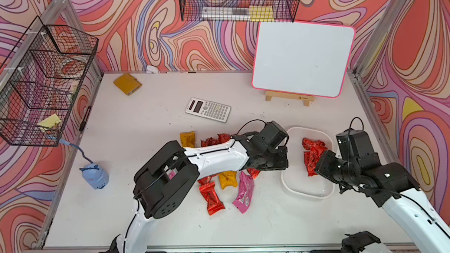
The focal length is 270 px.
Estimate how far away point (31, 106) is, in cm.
76.6
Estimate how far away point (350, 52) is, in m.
1.003
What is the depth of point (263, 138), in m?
0.717
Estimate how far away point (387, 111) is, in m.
1.075
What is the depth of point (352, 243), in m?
0.663
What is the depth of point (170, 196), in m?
0.497
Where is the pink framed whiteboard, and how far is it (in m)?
(306, 58), 1.042 m
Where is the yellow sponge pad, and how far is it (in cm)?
(126, 82), 118.1 cm
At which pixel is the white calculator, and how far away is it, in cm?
(203, 109), 108.2 cm
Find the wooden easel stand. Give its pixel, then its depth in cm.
(307, 100), 106.8 cm
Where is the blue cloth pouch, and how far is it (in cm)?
(98, 178), 85.7 cm
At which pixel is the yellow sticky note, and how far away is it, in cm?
(53, 120), 72.9 cm
